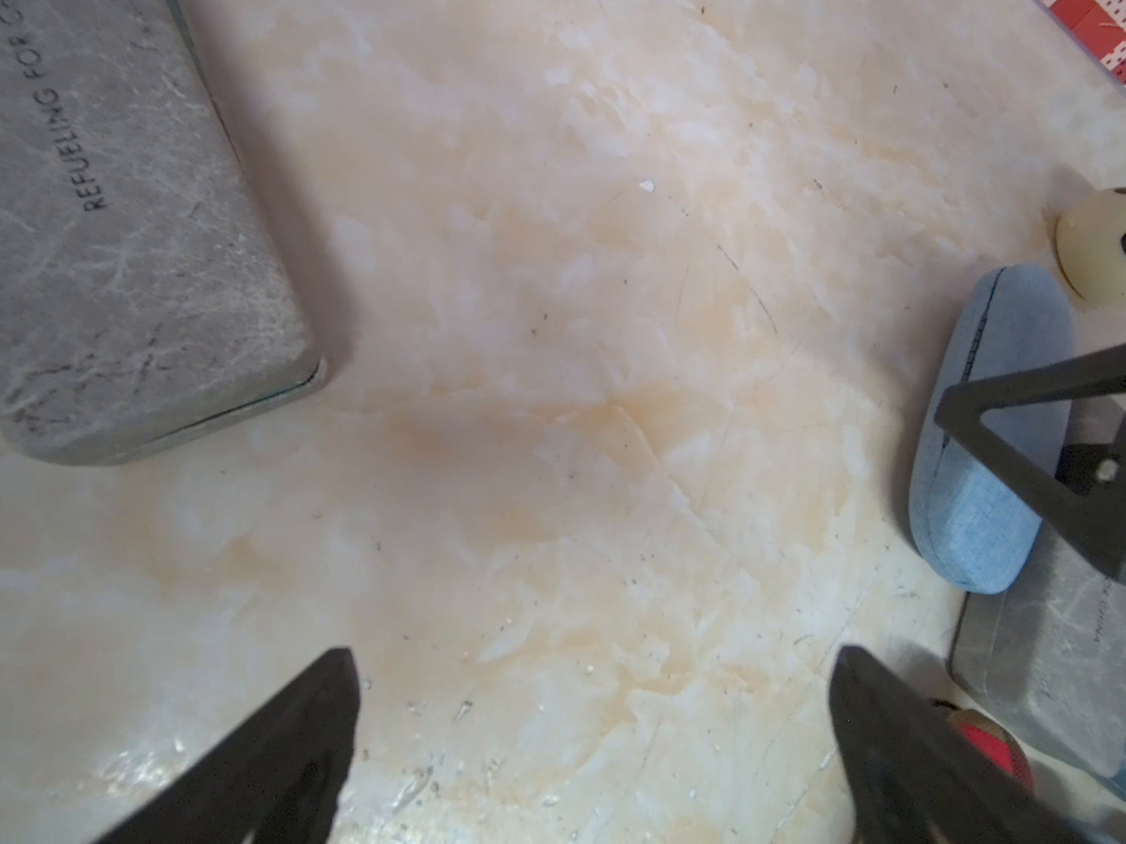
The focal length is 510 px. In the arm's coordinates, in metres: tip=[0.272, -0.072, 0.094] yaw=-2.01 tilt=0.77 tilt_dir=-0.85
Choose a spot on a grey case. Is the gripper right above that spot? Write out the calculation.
Grey case: at (57, 201)
Going straight down, the gripper lands at: (500, 600)
Gap right in the picture ≈ -0.117 m
Gap up in the picture ≈ 0.095 m
Picture right, in the arm's axes = (cos(yaw), sin(yaw)) = (cos(-2.01), sin(-2.01)) = (-0.425, -0.905)
Picture up, in the arm's axes = (-sin(yaw), cos(yaw)) = (0.905, -0.425)
Move = gap right × picture right + gap up × picture up = -0.117 × (-0.425, -0.905) + 0.095 × (0.905, -0.425) = (0.136, 0.066) m
Goal = tip + move = (0.272, -0.072) + (0.136, 0.066) = (0.408, -0.006) m
Distance to move = √(0.136² + 0.066²) = 0.151 m
Lined up (within 0.02 m)? 0.151 ≥ 0.02, so no
